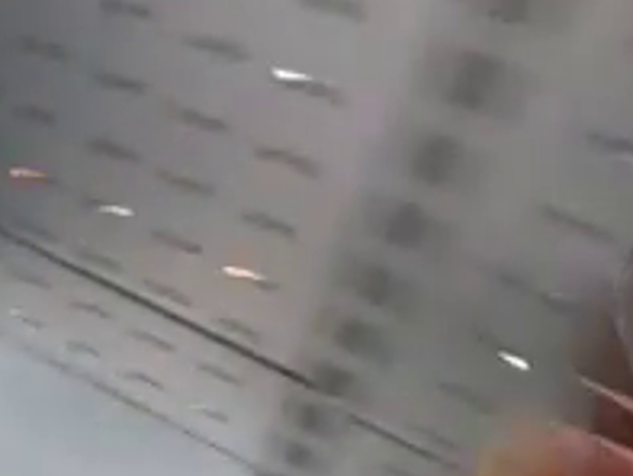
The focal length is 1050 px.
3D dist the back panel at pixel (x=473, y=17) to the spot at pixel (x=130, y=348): 17.2 cm
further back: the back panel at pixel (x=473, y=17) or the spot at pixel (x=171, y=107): The spot at pixel (x=171, y=107)
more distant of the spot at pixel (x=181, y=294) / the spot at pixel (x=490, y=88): The spot at pixel (x=181, y=294)
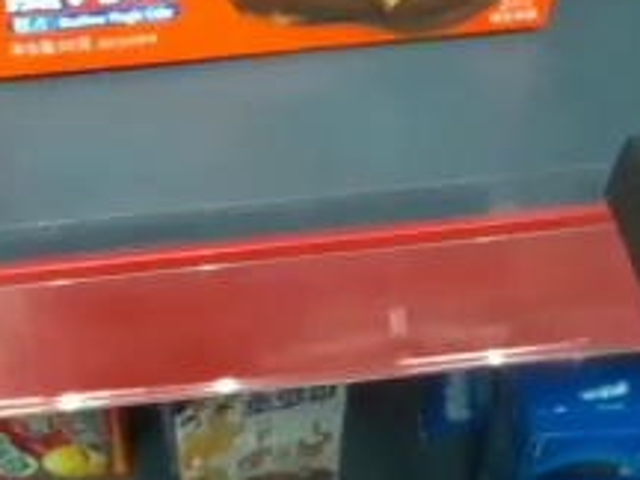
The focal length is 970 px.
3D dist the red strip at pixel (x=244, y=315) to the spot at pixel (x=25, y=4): 10.5 cm
